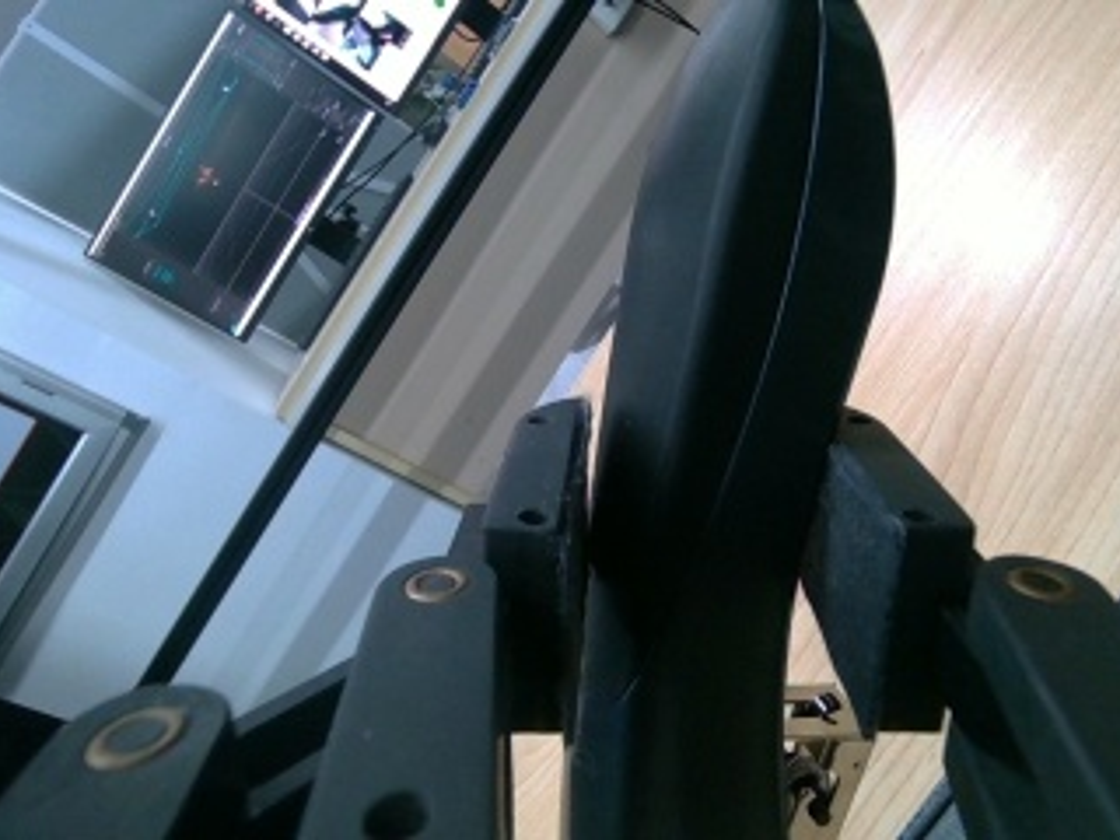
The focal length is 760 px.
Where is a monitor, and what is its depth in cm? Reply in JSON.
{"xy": [271, 120], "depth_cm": 170.5}
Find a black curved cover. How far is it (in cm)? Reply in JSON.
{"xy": [757, 239], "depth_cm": 7.8}
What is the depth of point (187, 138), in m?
1.664
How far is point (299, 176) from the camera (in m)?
1.745
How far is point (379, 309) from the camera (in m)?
1.122
